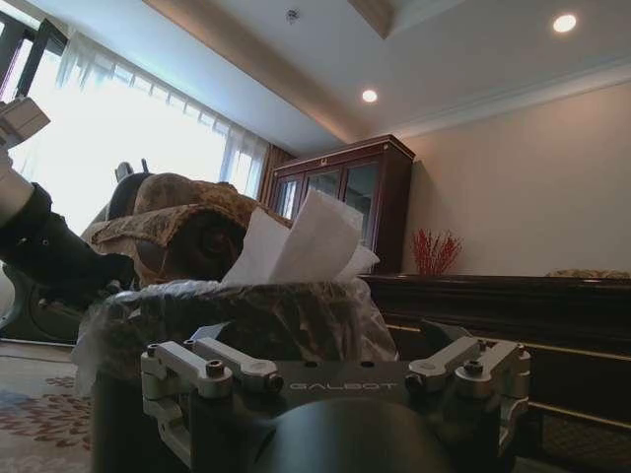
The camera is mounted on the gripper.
Operator: What's the distance from my viewpoint to the spot at pixel (x=236, y=18)? Report lengths in feet. Round it.
Robot: Roughly 10 ft from the viewpoint.
Operator: Straight-line distance, the spot at pixel (x=166, y=94) to the spot at pixel (x=574, y=139)? Report lengths in feet. Round it.
Robot: Estimated: 11 ft.
Operator: From where this photo was taken, how far away is the spot at pixel (x=39, y=69)? Report lengths in feet. Round it.
Robot: It's about 10 ft away.
Operator: what depth is the spot at pixel (x=166, y=94) at
Report lengths in feet. Round it.
Robot: Approximately 12 ft.
Operator: Please estimate how far the spot at pixel (x=77, y=17) lies from the spot at pixel (x=420, y=304). Report lengths in feet. Round it.
Robot: I'd say 11 ft.
Operator: Would you say the spot at pixel (x=574, y=139) or the spot at pixel (x=420, y=304) is farther from the camera?
Robot: The spot at pixel (x=574, y=139), I'd say.
